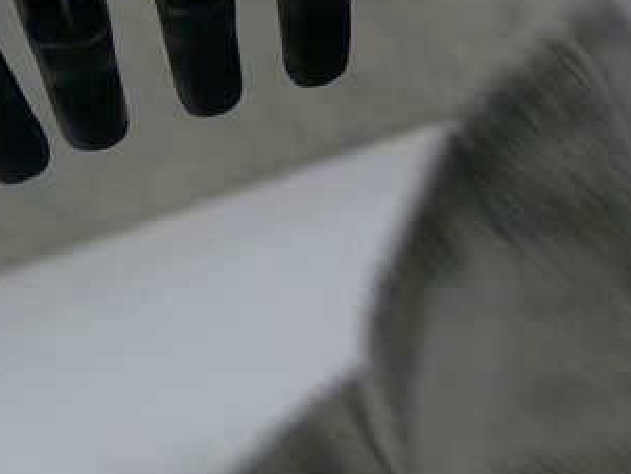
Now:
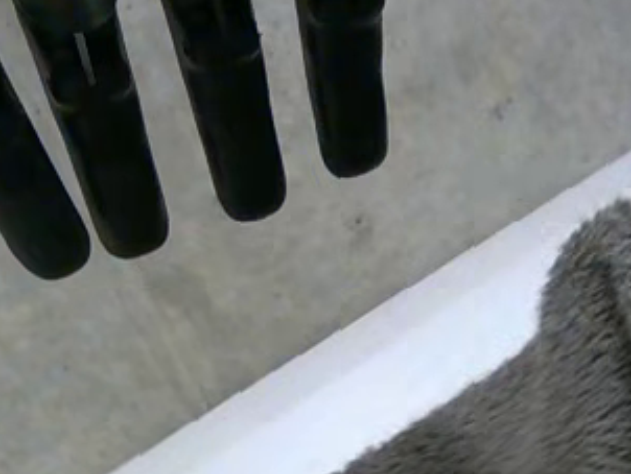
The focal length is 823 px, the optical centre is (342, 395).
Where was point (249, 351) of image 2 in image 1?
[371, 115]
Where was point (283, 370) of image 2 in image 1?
[398, 142]
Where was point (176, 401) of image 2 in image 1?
[294, 146]
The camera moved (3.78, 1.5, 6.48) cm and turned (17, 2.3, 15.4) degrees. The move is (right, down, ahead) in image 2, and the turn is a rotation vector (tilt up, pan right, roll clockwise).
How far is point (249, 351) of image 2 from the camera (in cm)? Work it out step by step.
Match in image 1: (371, 115)
Lens distortion: small
Corrected for the turn = (371, 115) rotated by (-17, -2.3, -15.4) degrees = (298, 373)
Disparity in x = 298 − 249 = 49 px
Pixels from centre = 298 − 342 = -44 px
Depth = (focal length × move right − pixels from centre × move ahead) / disparity = (823 × 3.78 − (-44) × 6.48) / 49 = (3110.94 − (-285.12)) / 49 = 3396.06 / 49 = 69.3 cm
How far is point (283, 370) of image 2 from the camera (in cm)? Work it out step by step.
Match in image 1: (398, 142)
Lens distortion: small
Corrected for the turn = (398, 142) rotated by (-17, -2.3, -15.4) degrees = (329, 390)
Disparity in x = 329 − 283 = 46 px
Pixels from centre = 329 − 342 = -13 px
Depth = (focal length × move right − pixels from centre × move ahead) / disparity = (823 × 3.78 − (-13) × 6.48) / 46 = (3110.94 − (-84.24)) / 46 = 3195.18 / 46 = 69.5 cm
